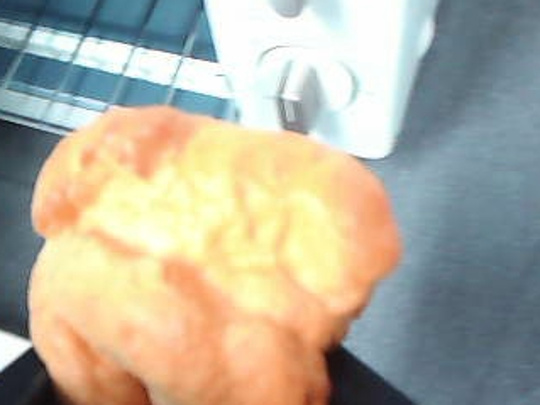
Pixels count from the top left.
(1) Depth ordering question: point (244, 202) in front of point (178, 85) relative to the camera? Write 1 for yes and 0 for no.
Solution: 1
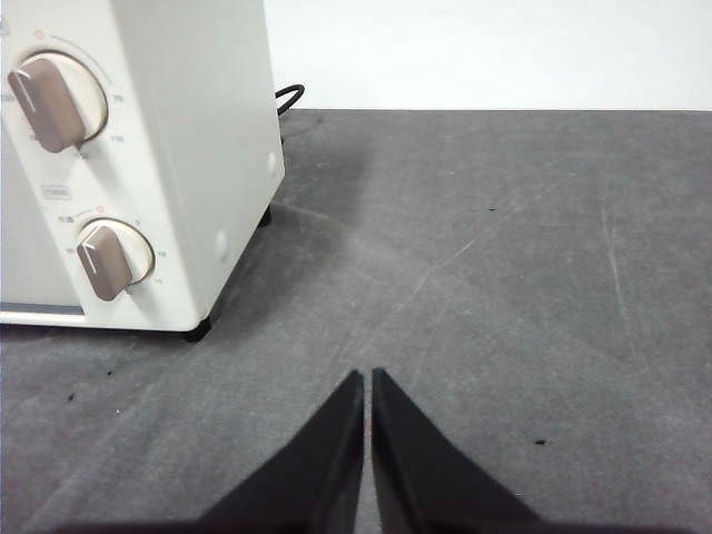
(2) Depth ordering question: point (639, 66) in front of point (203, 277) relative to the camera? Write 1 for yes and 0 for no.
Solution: 0
